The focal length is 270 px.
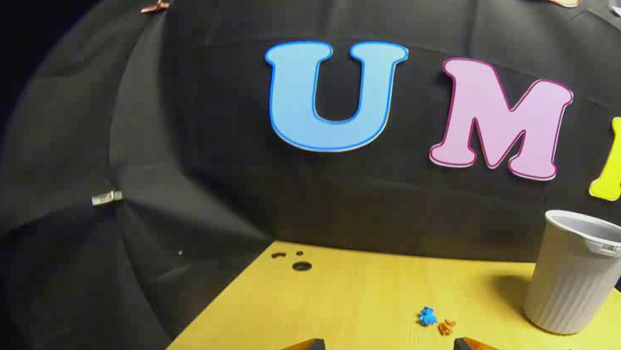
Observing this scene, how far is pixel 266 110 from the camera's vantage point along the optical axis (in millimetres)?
666

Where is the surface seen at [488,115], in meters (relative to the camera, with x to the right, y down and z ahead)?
(0.388, -0.175, 0.503)

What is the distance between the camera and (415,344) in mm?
352

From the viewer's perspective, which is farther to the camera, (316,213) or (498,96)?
(316,213)

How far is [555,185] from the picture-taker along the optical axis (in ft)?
1.537

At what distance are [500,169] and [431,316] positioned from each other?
1.394 ft

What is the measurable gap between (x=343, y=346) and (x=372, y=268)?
31.4cm

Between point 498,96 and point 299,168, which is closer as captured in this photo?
point 498,96

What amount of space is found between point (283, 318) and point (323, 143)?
45.0 centimetres

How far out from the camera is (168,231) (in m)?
0.708

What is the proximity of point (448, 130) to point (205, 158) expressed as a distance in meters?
0.663

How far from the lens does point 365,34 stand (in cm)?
54.8

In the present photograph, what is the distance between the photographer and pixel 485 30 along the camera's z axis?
0.459m

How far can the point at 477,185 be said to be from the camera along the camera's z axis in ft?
1.834

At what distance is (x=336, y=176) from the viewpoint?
0.676 m

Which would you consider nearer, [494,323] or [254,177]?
[494,323]

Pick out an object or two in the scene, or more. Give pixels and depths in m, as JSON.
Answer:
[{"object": "white ribbed plastic garbage bin", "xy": [576, 271], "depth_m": 0.247}]

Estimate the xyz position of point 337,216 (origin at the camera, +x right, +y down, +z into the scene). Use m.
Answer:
(0.072, 0.125, 0.711)
